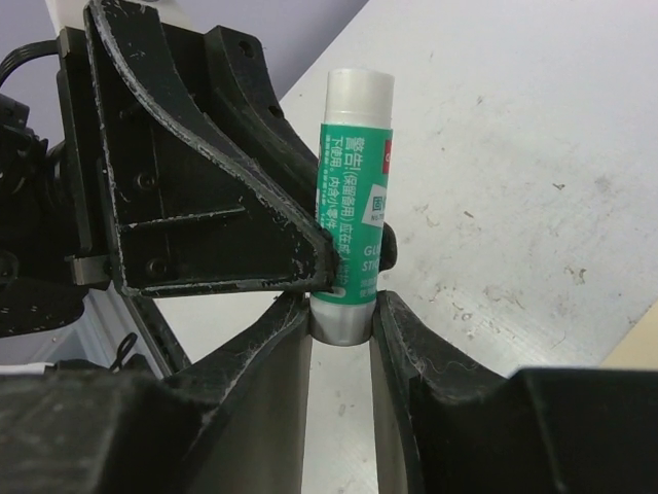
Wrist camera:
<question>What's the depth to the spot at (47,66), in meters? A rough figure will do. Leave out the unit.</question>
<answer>0.55</answer>
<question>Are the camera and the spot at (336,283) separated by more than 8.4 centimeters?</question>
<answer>Yep</answer>
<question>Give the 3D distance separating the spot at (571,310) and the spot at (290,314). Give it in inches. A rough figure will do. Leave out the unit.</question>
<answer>14</answer>
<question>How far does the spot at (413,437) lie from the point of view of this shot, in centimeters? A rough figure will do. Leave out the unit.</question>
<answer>7</answer>
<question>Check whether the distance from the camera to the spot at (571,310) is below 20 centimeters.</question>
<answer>Nope</answer>
